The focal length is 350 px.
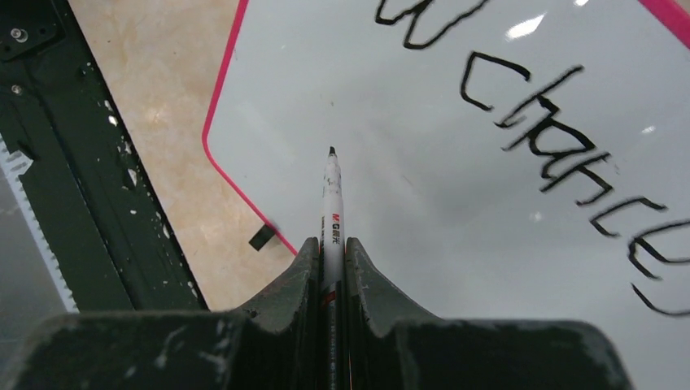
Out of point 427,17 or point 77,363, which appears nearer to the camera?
point 77,363

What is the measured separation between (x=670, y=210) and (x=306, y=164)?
0.651 ft

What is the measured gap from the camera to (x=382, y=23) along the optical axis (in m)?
0.172

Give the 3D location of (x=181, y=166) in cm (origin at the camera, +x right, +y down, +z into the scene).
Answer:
(-16.5, -3.1, 35.3)

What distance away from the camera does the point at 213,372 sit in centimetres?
3.0

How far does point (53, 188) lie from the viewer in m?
0.352

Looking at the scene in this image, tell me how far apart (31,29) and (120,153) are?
0.150 meters

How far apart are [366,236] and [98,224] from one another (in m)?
0.284

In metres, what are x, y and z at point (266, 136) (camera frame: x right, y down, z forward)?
(-0.059, -0.046, 0.263)

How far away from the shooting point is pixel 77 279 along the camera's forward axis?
1.156ft

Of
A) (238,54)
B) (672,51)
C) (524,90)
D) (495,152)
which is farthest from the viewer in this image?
(238,54)

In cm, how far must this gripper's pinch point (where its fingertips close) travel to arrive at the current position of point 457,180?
8.3

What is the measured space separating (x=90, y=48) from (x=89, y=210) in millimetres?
167

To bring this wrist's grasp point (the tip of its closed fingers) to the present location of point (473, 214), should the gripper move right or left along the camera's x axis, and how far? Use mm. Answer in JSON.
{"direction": "right", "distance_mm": 75}

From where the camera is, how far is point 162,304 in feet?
1.152

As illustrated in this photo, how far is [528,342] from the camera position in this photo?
32 millimetres

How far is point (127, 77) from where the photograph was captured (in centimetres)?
35.4

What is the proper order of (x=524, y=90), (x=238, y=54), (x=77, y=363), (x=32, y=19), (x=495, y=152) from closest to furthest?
(x=77, y=363)
(x=524, y=90)
(x=495, y=152)
(x=238, y=54)
(x=32, y=19)

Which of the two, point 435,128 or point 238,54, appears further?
point 238,54

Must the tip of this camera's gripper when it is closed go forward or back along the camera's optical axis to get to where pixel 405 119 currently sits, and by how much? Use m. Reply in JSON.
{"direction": "forward", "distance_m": 0.042}

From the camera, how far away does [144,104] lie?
0.354 m

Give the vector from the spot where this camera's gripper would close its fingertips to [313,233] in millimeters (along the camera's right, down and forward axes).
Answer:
(-22, 9, 140)

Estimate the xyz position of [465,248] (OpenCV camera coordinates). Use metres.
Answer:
(0.072, 0.030, 0.210)

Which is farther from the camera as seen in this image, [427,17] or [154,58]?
[154,58]

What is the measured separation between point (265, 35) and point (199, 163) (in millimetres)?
179

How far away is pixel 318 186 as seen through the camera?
0.258 metres

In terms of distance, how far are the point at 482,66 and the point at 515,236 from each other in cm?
9.1
